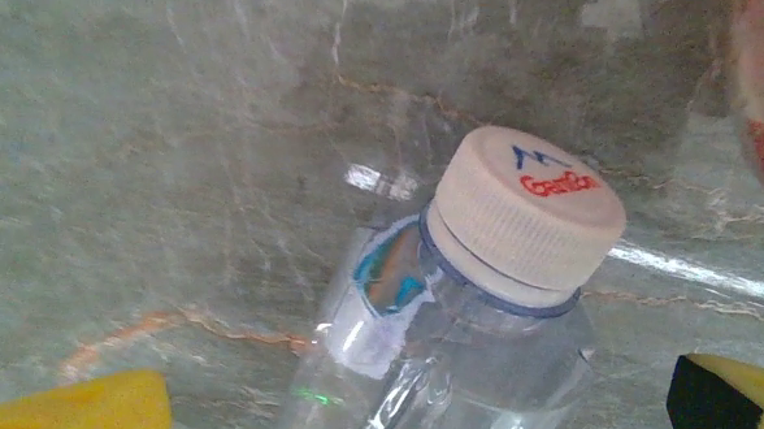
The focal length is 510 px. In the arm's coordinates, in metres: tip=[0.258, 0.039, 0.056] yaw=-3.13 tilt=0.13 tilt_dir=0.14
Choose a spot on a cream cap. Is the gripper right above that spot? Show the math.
Cream cap: pixel (520, 209)
Spot straight below the gripper: (415, 381)
Gap right in the picture ≈ 0.016 m
Gap up in the picture ≈ 0.036 m
Picture right, in the arm's axes = (cos(yaw), sin(yaw)) = (cos(-3.13), sin(-3.13)) = (-1.000, -0.012)
Picture up, in the arm's axes = (-sin(yaw), cos(yaw)) = (0.012, -1.000)
Move = gap right × picture right + gap up × picture up = 0.016 × (-1.000, -0.012) + 0.036 × (0.012, -1.000) = (-0.016, -0.036) m
Goal = tip + move = (0.258, 0.039) + (-0.016, -0.036) = (0.242, 0.003) m
Length of the move = √((-0.016)² + (-0.036)²) = 0.039 m
Lined up (within 0.02 m)? 0.039 ≥ 0.02, so no
